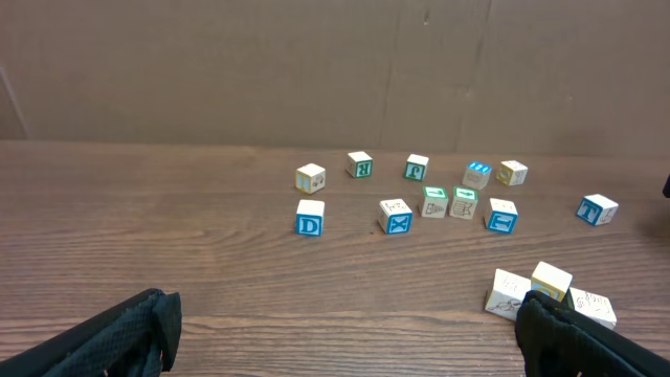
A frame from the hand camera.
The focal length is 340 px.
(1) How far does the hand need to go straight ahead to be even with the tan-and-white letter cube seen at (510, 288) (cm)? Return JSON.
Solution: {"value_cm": 16.0}
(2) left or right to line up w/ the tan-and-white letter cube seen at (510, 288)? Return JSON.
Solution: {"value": "right"}
